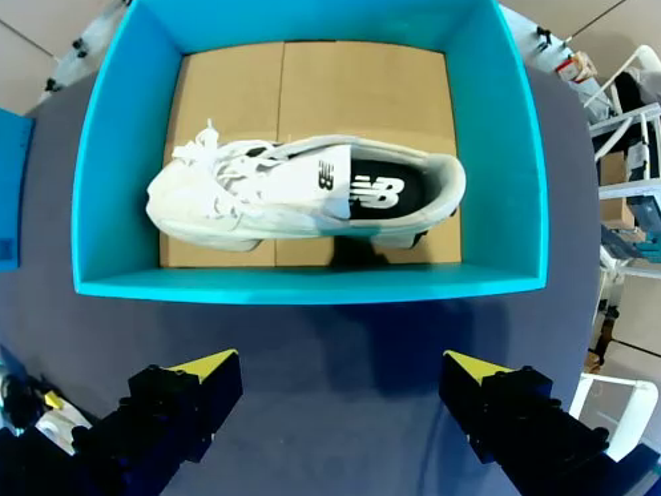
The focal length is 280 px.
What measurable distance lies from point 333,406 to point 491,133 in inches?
13.89

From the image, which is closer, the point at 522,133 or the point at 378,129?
the point at 522,133

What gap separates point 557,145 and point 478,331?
0.31m

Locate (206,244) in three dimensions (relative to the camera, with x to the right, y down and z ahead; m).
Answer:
(-0.113, -0.004, 0.238)

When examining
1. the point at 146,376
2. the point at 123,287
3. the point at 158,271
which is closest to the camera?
the point at 146,376

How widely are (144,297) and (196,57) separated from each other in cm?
31.8

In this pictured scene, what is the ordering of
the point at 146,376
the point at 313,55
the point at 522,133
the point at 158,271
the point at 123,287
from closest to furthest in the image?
1. the point at 146,376
2. the point at 123,287
3. the point at 522,133
4. the point at 158,271
5. the point at 313,55

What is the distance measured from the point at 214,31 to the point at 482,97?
0.32 m

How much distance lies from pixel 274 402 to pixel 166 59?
0.45 m

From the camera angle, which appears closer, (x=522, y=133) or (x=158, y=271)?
(x=522, y=133)

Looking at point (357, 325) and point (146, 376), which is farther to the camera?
point (357, 325)

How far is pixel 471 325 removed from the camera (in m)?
0.31

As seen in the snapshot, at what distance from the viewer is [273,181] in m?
0.20

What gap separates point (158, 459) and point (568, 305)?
49.4 centimetres

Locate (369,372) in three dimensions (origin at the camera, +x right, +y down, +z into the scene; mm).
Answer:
(45, 147, 304)

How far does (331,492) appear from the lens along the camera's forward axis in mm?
310

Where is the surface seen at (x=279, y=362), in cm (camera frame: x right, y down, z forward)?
(-5.9, 13.1, 30.1)

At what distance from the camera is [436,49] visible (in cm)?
28.8

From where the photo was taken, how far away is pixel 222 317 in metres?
0.30

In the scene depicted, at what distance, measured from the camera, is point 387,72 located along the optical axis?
0.956 feet

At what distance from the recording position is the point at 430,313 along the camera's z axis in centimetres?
30.5

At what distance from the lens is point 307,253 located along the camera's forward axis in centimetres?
29.6

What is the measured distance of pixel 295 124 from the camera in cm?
29.1
